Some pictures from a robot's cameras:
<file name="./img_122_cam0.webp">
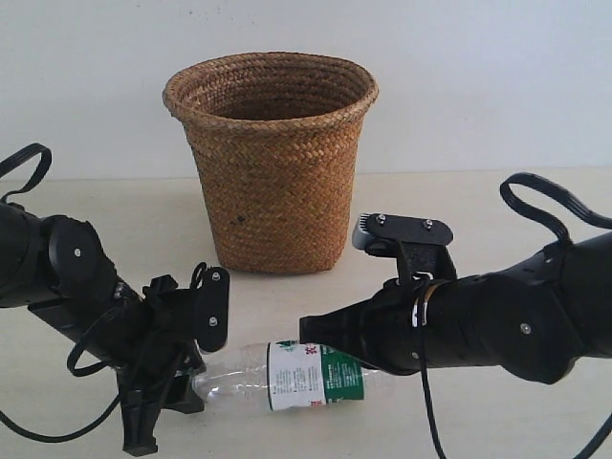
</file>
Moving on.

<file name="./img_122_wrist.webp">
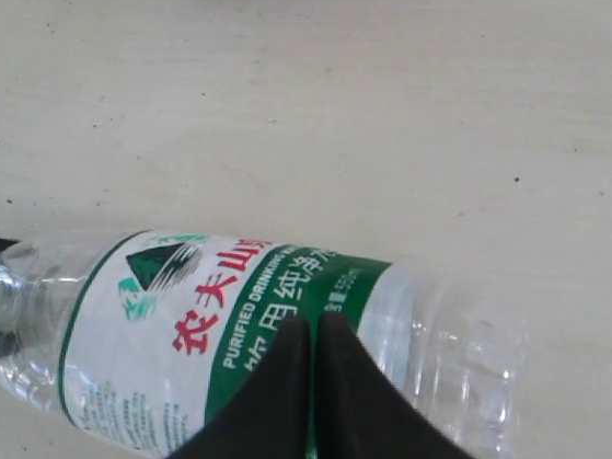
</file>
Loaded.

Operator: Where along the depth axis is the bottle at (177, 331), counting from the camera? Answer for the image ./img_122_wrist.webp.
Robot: About 14.1 centimeters.
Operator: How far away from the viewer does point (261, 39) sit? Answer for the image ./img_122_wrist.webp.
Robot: About 25.1 centimeters.
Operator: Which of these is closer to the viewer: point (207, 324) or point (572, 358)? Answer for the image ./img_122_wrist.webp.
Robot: Point (207, 324).
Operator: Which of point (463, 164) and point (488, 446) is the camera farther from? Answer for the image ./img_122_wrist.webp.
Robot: Point (463, 164).
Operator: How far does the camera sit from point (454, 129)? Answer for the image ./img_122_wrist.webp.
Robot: About 20.5 centimeters.
